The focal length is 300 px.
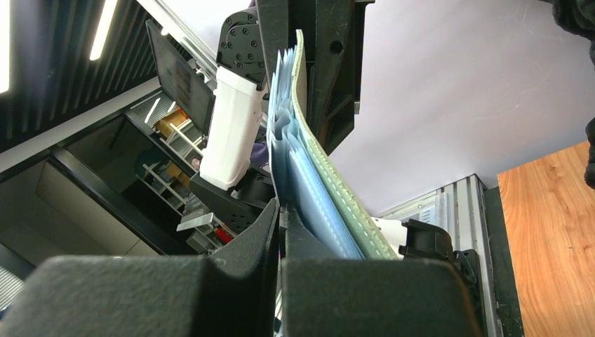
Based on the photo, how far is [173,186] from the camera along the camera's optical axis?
15.340 ft

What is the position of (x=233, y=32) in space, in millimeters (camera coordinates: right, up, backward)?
(-59, 129, -290)

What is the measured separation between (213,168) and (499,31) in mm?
505

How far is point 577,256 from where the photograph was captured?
1.266 ft

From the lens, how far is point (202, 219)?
65.8 cm

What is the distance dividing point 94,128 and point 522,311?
4.516 meters

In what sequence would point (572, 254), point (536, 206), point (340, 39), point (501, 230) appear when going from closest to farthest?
point (340, 39) < point (572, 254) < point (536, 206) < point (501, 230)

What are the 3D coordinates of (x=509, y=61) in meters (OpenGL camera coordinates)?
(0.365, 0.179, -0.508)

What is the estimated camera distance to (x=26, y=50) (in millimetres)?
2452

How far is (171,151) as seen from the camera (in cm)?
428.9

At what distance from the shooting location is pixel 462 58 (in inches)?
20.96

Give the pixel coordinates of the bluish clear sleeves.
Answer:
(309,176)

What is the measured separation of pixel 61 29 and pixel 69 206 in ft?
7.422

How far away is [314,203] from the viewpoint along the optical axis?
0.106 metres

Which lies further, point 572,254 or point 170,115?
point 170,115

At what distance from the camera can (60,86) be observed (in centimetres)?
308.6

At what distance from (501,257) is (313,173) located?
51.4 cm

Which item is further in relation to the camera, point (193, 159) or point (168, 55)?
point (193, 159)
